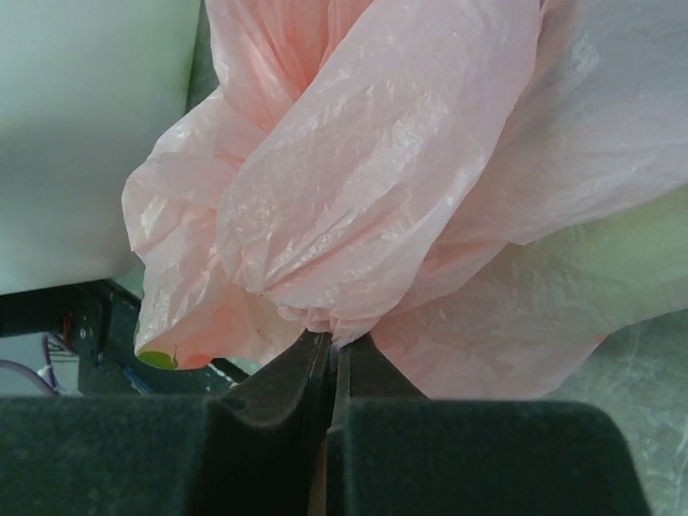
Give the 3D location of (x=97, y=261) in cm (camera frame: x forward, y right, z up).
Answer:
(35.4, -18.5, -0.3)

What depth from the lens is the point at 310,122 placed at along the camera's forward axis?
0.11m

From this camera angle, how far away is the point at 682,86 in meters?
0.12

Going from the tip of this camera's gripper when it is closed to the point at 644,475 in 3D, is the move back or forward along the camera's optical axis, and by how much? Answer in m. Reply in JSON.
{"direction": "forward", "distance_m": 0.026}

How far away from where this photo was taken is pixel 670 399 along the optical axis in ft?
0.55

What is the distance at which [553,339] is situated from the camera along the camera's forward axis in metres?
0.17

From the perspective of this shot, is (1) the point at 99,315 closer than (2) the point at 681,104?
No

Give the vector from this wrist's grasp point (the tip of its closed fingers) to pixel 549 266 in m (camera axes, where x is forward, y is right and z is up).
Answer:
(0.012, 0.073, 0.015)

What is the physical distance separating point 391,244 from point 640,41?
8.5 cm

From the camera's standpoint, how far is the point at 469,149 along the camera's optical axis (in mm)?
97

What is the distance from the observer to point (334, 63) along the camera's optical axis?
0.356 ft

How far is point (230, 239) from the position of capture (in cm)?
12.0

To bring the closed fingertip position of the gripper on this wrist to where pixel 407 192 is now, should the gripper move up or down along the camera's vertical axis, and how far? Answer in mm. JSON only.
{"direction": "up", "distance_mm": 32}

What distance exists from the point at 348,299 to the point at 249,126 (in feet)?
0.24

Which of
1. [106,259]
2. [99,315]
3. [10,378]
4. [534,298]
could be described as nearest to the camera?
[534,298]

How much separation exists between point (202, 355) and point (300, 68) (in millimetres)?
99

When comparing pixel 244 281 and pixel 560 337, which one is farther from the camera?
pixel 560 337

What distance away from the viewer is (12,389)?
2.060ft

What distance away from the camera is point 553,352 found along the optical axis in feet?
0.57

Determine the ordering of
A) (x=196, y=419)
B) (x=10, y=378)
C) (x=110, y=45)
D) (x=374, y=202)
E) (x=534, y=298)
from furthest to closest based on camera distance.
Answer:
(x=10, y=378) > (x=110, y=45) > (x=534, y=298) > (x=374, y=202) > (x=196, y=419)

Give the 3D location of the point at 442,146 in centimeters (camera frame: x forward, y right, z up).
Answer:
(9.7, 2.1, 2.3)

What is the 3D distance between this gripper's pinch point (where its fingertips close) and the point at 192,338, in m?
0.05

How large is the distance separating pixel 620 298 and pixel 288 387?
13.5cm

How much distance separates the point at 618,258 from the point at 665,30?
73 mm

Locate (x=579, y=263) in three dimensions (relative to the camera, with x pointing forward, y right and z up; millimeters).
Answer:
(160, 82, -2)

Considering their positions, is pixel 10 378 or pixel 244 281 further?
pixel 10 378

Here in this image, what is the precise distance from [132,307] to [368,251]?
14.85 inches
